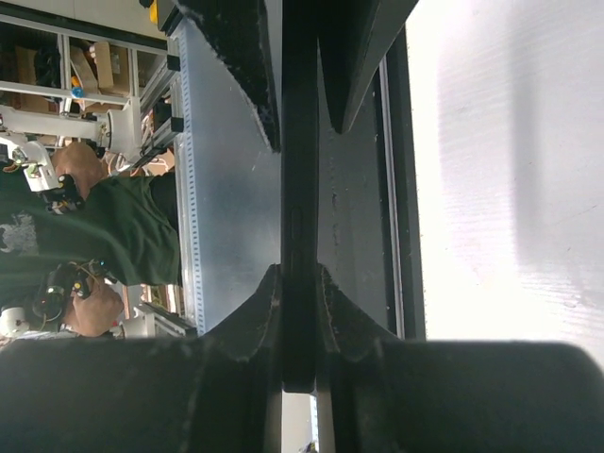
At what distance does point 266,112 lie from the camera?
13.0cm

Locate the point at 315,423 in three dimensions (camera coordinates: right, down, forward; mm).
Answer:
(15, 222, 422)

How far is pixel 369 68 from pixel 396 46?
0.21m

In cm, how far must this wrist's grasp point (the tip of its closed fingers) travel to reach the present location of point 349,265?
21.9

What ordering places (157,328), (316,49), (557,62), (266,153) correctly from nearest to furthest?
1. (316,49)
2. (557,62)
3. (266,153)
4. (157,328)

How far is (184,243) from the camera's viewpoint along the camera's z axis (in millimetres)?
782

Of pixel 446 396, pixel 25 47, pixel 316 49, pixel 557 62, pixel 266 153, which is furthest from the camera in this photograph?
pixel 25 47

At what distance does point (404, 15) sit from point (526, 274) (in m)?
0.19

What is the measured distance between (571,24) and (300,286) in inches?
8.55

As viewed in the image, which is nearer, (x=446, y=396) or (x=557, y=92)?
(x=446, y=396)

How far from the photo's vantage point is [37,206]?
88.6 cm

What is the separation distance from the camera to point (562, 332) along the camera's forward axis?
21.6 centimetres

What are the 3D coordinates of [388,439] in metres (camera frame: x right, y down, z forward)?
(0.008, 0.021, 0.036)

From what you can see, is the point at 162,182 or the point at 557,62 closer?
the point at 557,62

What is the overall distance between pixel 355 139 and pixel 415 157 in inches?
2.83

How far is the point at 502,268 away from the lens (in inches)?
9.56

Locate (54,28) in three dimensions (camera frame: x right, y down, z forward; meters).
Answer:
(-1.447, -1.177, 2.122)

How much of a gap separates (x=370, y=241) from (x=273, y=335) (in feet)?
0.86

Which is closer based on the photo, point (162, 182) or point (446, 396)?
point (446, 396)

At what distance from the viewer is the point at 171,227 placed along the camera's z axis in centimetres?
104.4

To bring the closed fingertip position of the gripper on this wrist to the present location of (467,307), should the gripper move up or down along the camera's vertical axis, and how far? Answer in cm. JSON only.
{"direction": "down", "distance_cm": 3.7}

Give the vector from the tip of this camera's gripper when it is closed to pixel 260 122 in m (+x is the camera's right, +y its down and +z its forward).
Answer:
(-0.015, -0.058, -0.012)

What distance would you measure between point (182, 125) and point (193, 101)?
0.232ft

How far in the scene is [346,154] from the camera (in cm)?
35.6

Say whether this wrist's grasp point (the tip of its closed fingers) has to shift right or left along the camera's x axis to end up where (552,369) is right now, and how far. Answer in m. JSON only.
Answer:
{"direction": "right", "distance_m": 0.023}

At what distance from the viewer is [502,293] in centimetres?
24.3

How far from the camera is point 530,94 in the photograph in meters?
0.22
